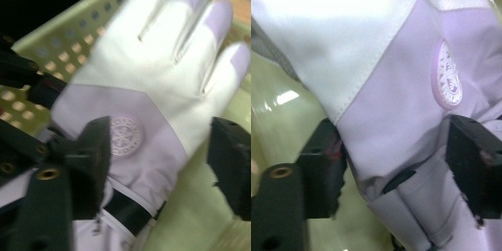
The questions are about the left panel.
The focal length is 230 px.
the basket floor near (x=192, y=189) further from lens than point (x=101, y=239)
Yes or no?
yes
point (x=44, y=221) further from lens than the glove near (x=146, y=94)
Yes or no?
no
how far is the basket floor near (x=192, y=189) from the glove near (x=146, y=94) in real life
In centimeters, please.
The distance is about 9.2 centimeters.
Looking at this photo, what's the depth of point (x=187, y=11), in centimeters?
That's 15.3 centimeters.
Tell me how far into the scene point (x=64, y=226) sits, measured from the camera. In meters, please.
That's 0.050 meters.
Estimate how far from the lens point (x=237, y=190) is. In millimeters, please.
Somewhere near 73 millimeters.
